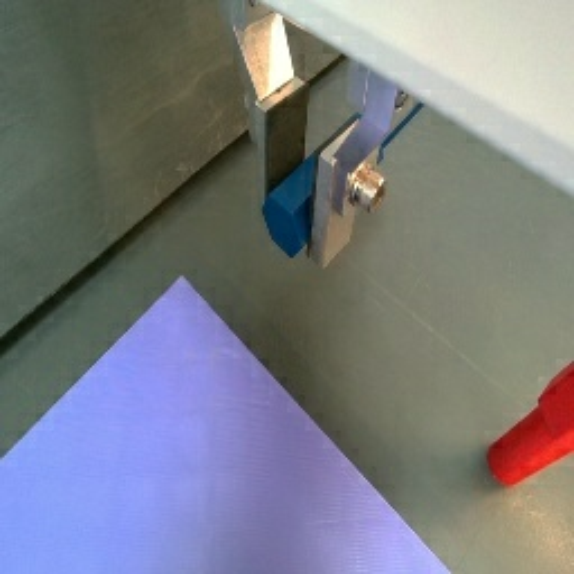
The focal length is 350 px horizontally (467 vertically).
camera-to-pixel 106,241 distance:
19.9 centimeters
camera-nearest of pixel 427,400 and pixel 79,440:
pixel 79,440
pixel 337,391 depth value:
17.5 centimeters
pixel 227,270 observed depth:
20.7 centimeters
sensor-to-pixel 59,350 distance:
18.0 centimeters
